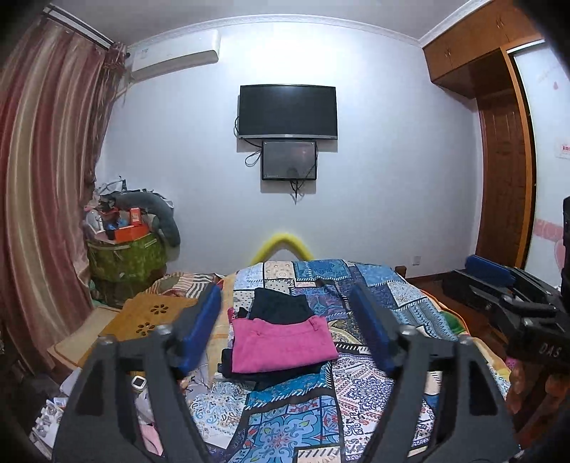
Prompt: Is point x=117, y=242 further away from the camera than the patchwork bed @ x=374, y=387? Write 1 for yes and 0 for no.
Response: 1

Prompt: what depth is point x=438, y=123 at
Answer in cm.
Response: 151.4 cm.

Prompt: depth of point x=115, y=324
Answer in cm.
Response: 55.9 cm.

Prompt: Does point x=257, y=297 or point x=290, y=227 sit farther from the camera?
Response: Point x=290, y=227.

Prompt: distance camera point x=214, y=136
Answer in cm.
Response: 148.7 cm.

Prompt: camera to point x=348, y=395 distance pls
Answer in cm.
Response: 30.0 cm.

